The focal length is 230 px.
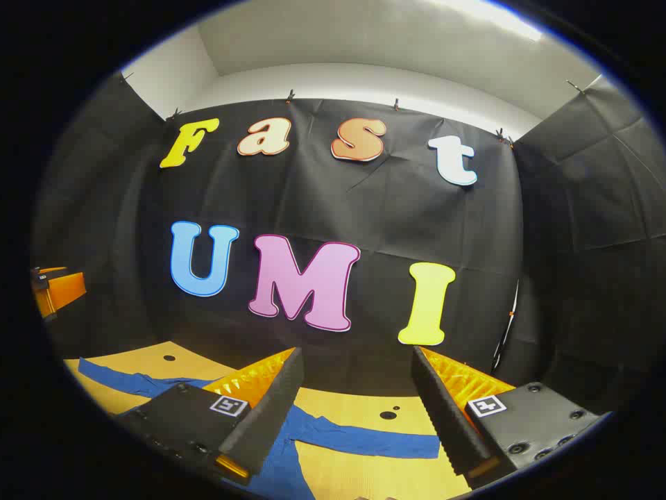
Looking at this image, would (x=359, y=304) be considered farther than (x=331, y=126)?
No

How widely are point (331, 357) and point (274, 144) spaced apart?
36.55 inches

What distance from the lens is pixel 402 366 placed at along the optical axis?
25.42 inches

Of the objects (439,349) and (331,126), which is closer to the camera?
(439,349)

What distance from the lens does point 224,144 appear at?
0.779 meters

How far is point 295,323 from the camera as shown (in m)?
0.692

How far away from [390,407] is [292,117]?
135.9 centimetres

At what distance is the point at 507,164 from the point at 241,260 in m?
1.186

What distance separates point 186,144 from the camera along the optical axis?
31.23 inches

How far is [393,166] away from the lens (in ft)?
2.360

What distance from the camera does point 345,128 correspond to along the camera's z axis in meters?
0.762

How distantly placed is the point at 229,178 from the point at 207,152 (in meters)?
0.231

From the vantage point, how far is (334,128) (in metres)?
0.771

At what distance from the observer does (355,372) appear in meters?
0.665

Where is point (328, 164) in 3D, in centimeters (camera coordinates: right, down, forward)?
(-2.1, -34.7, 74.4)

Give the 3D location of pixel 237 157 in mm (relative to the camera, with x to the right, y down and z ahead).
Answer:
(-396, -425, 769)

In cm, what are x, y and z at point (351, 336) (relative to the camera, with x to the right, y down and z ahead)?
(5.5, 31.9, 66.9)

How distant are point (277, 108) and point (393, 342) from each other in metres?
1.191

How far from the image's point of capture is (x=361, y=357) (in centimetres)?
66.3

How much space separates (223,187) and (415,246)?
746mm
